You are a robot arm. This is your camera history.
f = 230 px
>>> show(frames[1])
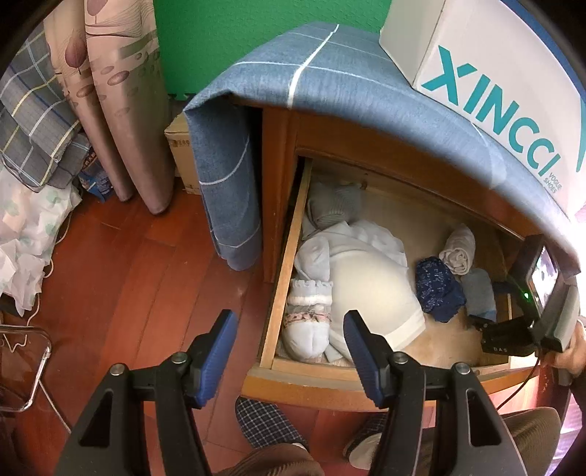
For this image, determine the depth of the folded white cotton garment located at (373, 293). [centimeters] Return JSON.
{"result_cm": 22.4}
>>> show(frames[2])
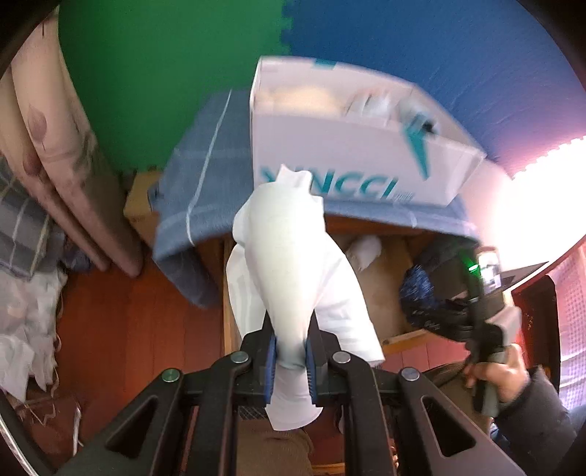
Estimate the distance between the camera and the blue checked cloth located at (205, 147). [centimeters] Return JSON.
{"result_cm": 29.5}
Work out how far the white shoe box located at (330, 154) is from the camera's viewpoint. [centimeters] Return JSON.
{"result_cm": 20.6}
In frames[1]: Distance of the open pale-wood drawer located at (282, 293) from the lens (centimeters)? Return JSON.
{"result_cm": 20.3}
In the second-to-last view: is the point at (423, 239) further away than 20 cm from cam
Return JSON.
{"result": true}
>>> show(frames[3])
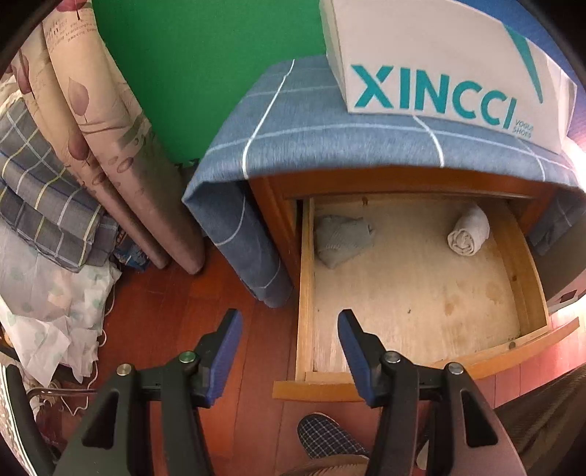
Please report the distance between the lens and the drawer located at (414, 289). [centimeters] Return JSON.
{"result_cm": 28.7}
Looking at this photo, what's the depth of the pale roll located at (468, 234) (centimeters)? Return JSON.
{"result_cm": 25.6}
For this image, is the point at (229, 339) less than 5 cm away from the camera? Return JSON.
{"result": false}
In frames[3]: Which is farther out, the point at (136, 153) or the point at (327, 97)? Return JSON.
{"result": "point at (136, 153)"}
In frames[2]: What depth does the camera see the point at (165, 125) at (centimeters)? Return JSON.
{"result_cm": 49.9}
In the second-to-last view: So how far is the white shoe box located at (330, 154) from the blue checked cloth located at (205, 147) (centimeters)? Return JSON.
{"result_cm": 19.8}
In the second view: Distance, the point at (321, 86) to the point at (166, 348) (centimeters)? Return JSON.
{"result_cm": 78.7}
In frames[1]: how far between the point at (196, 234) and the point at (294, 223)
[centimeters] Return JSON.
{"result_cm": 43.2}
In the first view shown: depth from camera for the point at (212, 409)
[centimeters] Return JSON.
{"result_cm": 40.7}
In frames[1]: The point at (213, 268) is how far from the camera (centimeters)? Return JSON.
{"result_cm": 54.6}
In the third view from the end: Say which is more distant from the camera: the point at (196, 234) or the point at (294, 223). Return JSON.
{"result": "point at (196, 234)"}
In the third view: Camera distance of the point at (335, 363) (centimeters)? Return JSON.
{"result_cm": 25.8}
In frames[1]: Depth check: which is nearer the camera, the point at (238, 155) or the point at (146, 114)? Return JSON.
{"result": "point at (238, 155)"}
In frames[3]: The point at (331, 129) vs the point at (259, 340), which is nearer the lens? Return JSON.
{"result": "point at (331, 129)"}
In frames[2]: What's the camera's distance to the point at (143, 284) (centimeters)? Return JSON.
{"result_cm": 66.3}
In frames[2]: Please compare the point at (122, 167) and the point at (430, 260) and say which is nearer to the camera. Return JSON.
{"result": "point at (430, 260)"}
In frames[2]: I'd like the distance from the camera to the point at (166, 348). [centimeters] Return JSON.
{"result_cm": 58.2}
